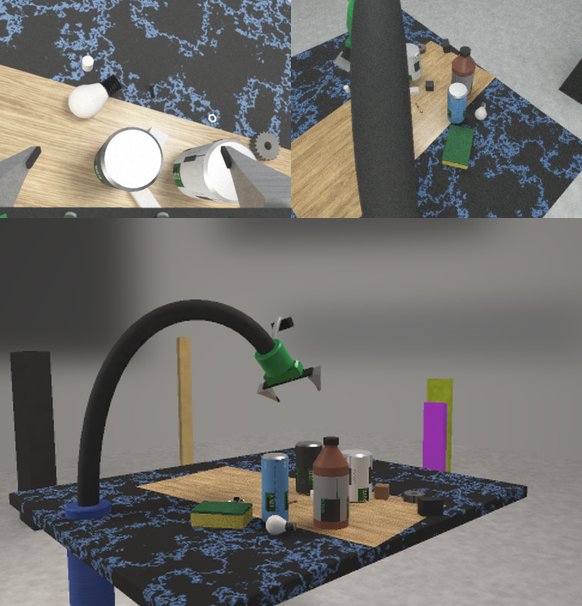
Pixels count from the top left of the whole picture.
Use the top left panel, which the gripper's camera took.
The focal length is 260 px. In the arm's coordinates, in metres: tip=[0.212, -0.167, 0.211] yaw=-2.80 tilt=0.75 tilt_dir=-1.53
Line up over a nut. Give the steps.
Nut: pixel (213, 118)
Spot straight below the gripper: (109, 160)
Error right in the image: about 0.183 m
Error up in the image: about 0.079 m
Image right, in the arm's axes = (cos(yaw), sin(yaw)) = (cos(-2.80), sin(-2.80)) = (-0.942, -0.335)
Image up, in the arm's axes = (-sin(yaw), cos(yaw)) = (0.335, -0.942)
Move = error right * image right + error up * image up = 0.183 * (-0.942, -0.335) + 0.079 * (0.335, -0.942) = (-0.146, -0.136) m
Target = tip + move = (0.212, -0.167) + (-0.146, -0.136) = (0.066, -0.303) m
Length of the move = sqrt((-0.146)^2 + (-0.136)^2) = 0.200 m
Lined up before moving (within 0.02 m)? 0.200 >= 0.02, so no
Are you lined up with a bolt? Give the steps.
Bolt: pixel (152, 90)
Spot straight below the gripper: (109, 160)
Error right in the image: about 0.077 m
Error up in the image: about 0.117 m
Image right, in the arm's axes = (cos(yaw), sin(yaw)) = (cos(-2.80), sin(-2.80)) = (-0.942, -0.335)
Image up, in the arm's axes = (-sin(yaw), cos(yaw)) = (0.335, -0.942)
Move = error right * image right + error up * image up = 0.077 * (-0.942, -0.335) + 0.117 * (0.335, -0.942) = (-0.033, -0.136) m
Target = tip + move = (0.212, -0.167) + (-0.033, -0.136) = (0.179, -0.303) m
Length of the move = sqrt((-0.033)^2 + (-0.136)^2) = 0.140 m
Lined up (within 0.02 m)? 0.140 >= 0.02, so no
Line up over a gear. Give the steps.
Gear: pixel (266, 143)
Spot straight below the gripper: (109, 160)
Error right in the image: about 0.274 m
Error up in the image: about 0.040 m
Image right, in the arm's axes = (cos(yaw), sin(yaw)) = (cos(-2.80), sin(-2.80)) = (-0.942, -0.335)
Image up, in the arm's axes = (-sin(yaw), cos(yaw)) = (0.335, -0.942)
Move = error right * image right + error up * image up = 0.274 * (-0.942, -0.335) + 0.040 * (0.335, -0.942) = (-0.245, -0.129) m
Target = tip + move = (0.212, -0.167) + (-0.245, -0.129) = (-0.033, -0.296) m
Length of the move = sqrt((-0.245)^2 + (-0.129)^2) = 0.277 m
Lined up before moving (within 0.02 m)? 0.277 >= 0.02, so no
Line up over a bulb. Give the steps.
Bulb: pixel (93, 96)
Spot straight below the gripper: (109, 160)
Error right in the image: about -0.016 m
Error up in the image: about 0.089 m
Image right, in the arm's axes = (cos(yaw), sin(yaw)) = (cos(-2.80), sin(-2.80)) = (-0.942, -0.335)
Image up, in the arm's axes = (-sin(yaw), cos(yaw)) = (0.335, -0.942)
Move = error right * image right + error up * image up = -0.016 * (-0.942, -0.335) + 0.089 * (0.335, -0.942) = (0.045, -0.078) m
Target = tip + move = (0.212, -0.167) + (0.045, -0.078) = (0.257, -0.245) m
Length of the move = sqrt(0.045^2 + (-0.078)^2) = 0.090 m
Lined up before moving (within 0.02 m)? 0.090 >= 0.02, so no
